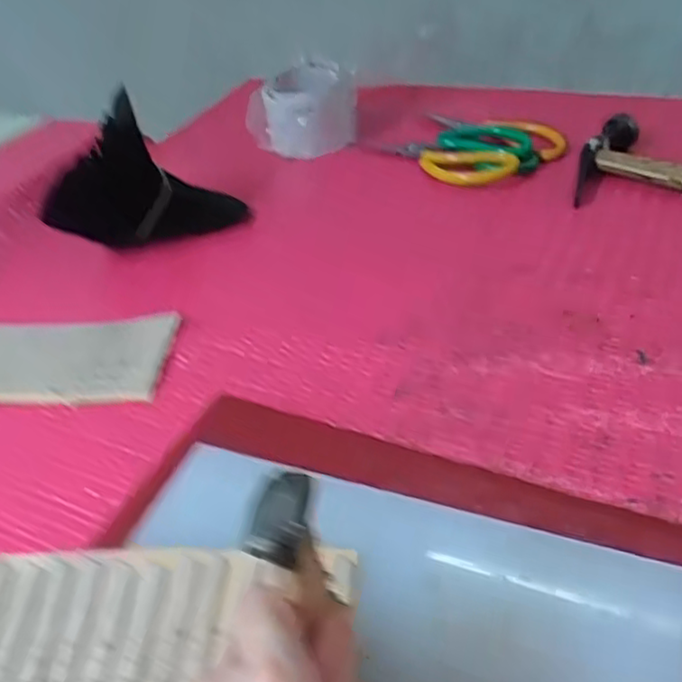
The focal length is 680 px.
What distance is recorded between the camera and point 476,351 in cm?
47.4

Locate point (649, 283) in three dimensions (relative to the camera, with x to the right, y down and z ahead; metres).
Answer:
(0.234, -0.043, 0.516)

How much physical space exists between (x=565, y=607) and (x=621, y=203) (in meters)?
0.412

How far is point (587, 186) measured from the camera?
0.613m

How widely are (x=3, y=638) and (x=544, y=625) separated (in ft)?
0.763

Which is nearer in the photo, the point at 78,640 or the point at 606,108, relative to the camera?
the point at 78,640

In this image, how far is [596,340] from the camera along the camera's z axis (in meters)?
0.471

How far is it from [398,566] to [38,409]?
289 millimetres

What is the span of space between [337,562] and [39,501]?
0.206 m

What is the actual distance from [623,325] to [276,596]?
0.359 metres

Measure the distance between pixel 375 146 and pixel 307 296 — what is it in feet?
0.912

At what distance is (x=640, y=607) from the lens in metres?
0.291

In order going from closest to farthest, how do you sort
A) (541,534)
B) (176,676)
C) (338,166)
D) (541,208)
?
(176,676), (541,534), (541,208), (338,166)

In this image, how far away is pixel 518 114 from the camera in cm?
82.2

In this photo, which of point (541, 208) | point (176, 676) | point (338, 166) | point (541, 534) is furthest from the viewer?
point (338, 166)

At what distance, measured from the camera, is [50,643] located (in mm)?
293

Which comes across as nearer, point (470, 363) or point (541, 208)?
point (470, 363)

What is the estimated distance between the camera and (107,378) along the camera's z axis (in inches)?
19.01

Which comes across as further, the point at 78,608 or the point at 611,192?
the point at 611,192

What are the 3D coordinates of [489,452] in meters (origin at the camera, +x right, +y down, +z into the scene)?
(0.088, 0.066, 0.403)

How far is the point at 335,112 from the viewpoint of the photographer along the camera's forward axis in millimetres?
707

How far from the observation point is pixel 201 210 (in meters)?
0.636

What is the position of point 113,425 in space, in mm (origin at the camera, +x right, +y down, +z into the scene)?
(-151, 56, 450)
